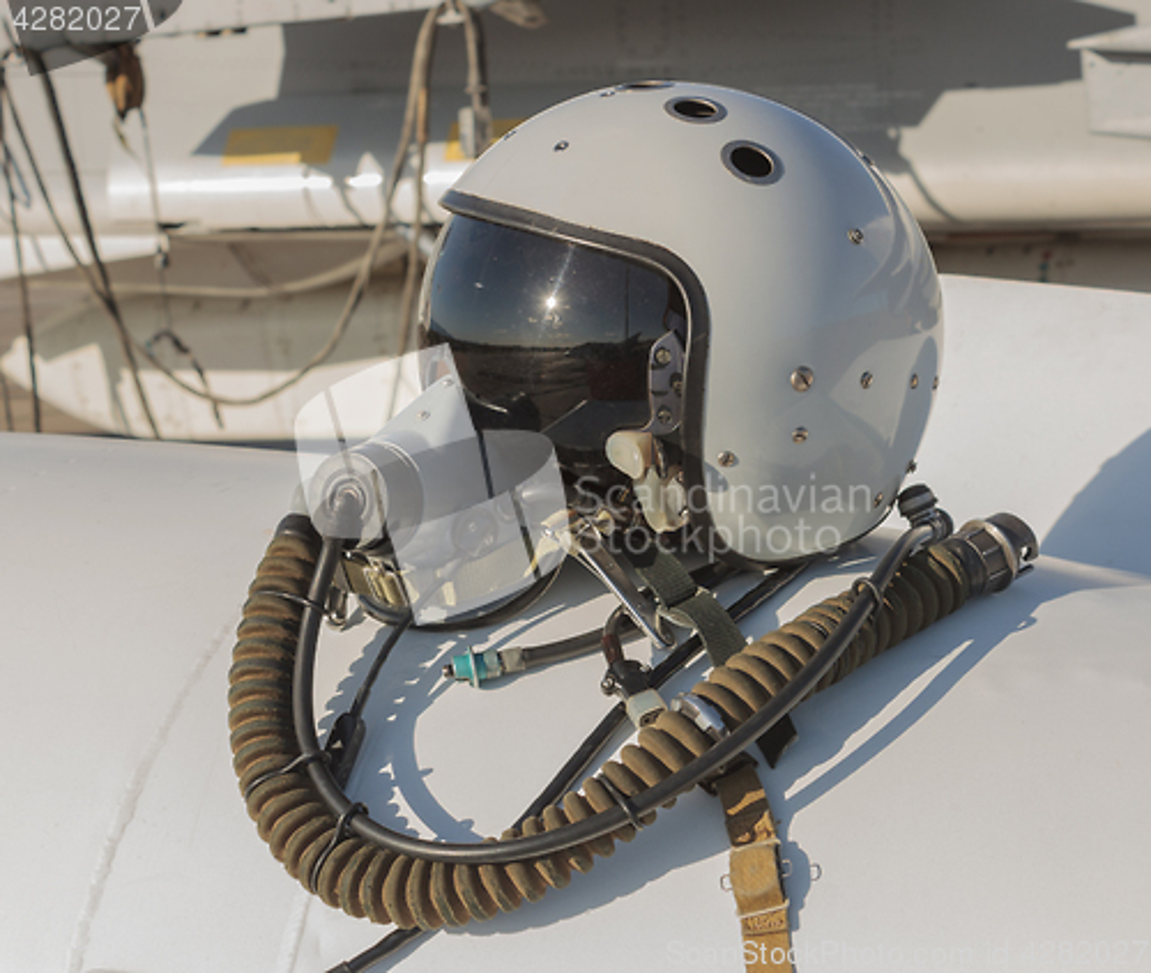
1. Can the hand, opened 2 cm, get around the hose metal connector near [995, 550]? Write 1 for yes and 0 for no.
0
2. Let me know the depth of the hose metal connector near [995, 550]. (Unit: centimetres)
The hose metal connector near [995, 550] sits about 78.5 cm away.
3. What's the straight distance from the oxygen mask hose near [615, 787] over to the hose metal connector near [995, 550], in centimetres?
They're about 27.6 cm apart.
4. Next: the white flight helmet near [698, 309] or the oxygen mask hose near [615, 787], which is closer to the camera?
The oxygen mask hose is closer to the camera.
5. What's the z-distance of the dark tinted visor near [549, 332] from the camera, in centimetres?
The camera is 75.6 cm from the dark tinted visor near [549, 332].
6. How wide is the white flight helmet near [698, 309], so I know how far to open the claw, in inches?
It's about 11.2 in across.
